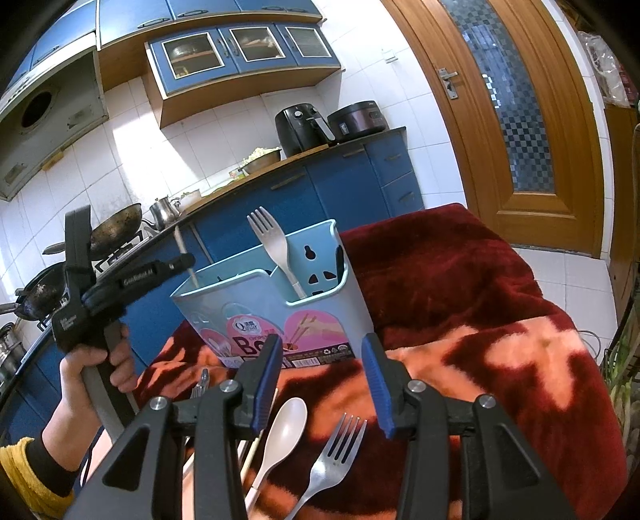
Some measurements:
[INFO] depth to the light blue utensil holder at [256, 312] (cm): 20.0
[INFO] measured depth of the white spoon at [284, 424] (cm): 15.8
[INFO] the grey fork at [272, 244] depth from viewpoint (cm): 22.8
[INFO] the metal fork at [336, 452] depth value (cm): 13.2
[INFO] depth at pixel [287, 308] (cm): 19.1
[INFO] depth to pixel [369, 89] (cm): 113.9
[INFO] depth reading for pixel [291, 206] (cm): 84.6
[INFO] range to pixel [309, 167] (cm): 86.4
